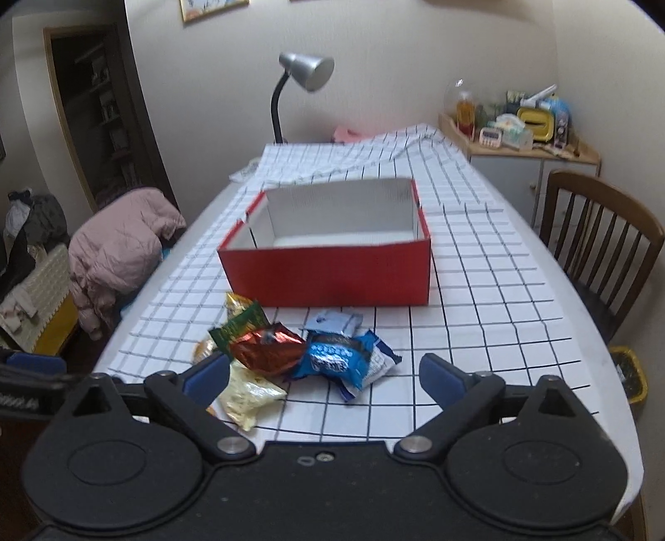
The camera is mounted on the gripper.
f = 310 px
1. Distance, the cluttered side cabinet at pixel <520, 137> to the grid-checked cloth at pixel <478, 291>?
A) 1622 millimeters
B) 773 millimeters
B
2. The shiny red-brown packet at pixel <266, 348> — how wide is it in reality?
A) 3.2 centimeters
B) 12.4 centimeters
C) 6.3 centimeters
C
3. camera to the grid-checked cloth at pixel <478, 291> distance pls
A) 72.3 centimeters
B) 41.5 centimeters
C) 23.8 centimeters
B
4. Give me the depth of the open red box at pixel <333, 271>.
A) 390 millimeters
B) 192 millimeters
A
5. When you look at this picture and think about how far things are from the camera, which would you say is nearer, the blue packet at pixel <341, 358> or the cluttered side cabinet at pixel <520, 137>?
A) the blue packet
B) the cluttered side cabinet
A
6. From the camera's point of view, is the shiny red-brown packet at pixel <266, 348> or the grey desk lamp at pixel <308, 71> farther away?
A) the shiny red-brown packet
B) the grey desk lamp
B
